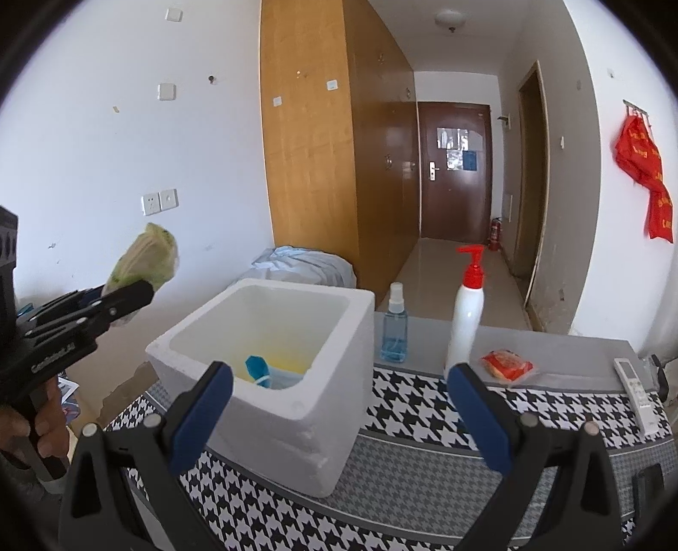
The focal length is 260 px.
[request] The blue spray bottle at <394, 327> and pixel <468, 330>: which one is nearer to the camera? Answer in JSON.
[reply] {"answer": "pixel <468, 330>"}
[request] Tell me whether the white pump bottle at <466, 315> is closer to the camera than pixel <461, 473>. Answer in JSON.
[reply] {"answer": false}
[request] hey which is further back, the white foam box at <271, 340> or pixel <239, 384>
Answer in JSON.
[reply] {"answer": "white foam box at <271, 340>"}
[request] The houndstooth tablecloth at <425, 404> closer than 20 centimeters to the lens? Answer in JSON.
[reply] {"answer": false}
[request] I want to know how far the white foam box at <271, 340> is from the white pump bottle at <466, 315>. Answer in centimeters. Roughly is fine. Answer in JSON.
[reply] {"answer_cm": 25}
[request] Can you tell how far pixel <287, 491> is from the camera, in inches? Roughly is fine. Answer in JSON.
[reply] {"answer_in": 8}
